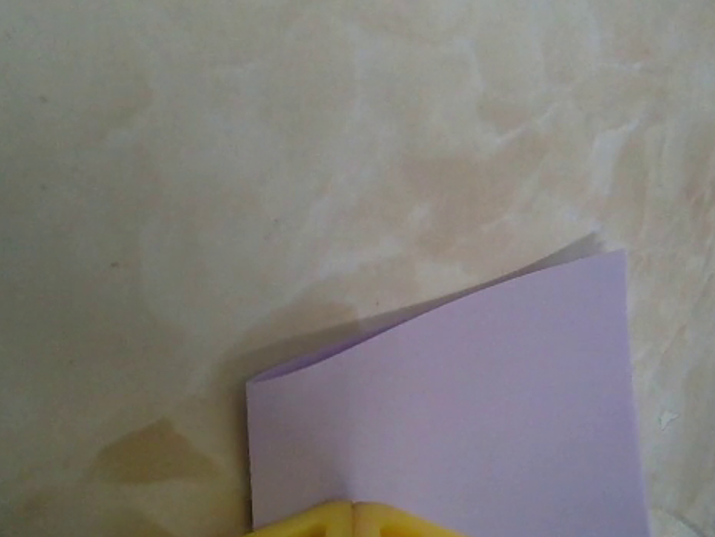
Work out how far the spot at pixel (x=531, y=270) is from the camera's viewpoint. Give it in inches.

4.7 in

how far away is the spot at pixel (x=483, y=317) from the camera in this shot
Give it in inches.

4.3 in

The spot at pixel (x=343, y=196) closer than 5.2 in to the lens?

yes

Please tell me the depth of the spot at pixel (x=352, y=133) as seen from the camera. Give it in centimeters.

8.2 cm

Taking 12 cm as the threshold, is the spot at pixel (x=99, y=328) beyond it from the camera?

no

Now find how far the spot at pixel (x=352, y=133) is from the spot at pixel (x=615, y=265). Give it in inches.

3.5 in

